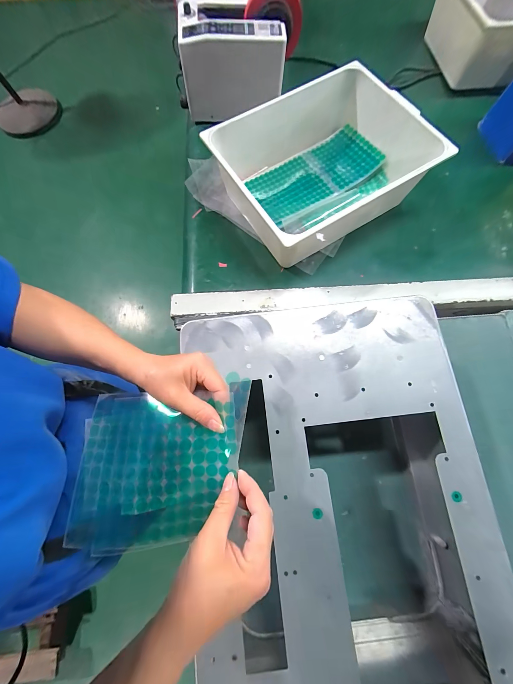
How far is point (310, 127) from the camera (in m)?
0.42
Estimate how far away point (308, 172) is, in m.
0.52
